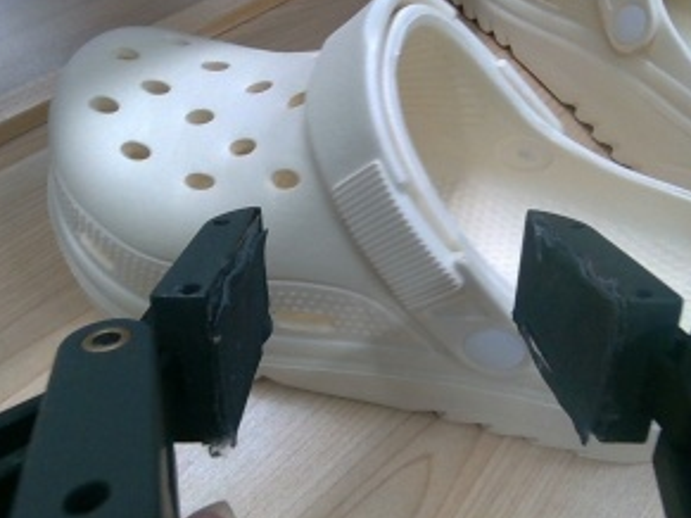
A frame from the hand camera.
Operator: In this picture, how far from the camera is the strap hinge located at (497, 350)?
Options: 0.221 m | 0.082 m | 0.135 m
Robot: 0.135 m
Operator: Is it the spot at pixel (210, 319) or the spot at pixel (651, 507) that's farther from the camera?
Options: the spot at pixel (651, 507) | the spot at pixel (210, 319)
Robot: the spot at pixel (651, 507)
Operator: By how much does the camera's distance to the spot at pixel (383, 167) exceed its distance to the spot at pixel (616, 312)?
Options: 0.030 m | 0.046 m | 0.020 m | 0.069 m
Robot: 0.046 m
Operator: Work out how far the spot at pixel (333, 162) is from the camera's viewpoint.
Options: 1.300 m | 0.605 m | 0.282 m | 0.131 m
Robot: 0.131 m
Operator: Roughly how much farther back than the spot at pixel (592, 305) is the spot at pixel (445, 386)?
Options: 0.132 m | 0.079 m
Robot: 0.079 m
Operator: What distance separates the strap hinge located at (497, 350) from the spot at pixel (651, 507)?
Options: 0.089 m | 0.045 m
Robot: 0.089 m
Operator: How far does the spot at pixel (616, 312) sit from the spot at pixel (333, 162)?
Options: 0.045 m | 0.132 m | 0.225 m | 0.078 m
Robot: 0.078 m
